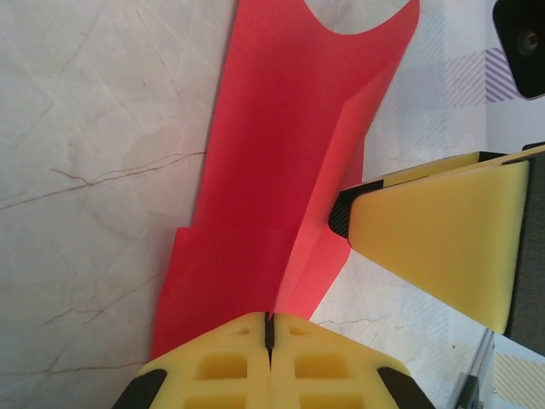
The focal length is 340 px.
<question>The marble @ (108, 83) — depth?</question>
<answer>around 7.7 cm</answer>
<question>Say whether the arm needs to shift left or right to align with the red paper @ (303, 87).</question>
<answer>right</answer>
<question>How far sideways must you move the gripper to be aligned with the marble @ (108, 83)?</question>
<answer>left 3.8 cm</answer>
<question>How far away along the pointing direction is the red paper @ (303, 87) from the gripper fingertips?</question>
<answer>around 5.7 cm</answer>
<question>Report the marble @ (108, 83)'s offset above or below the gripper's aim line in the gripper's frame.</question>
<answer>up 6.4 cm</answer>
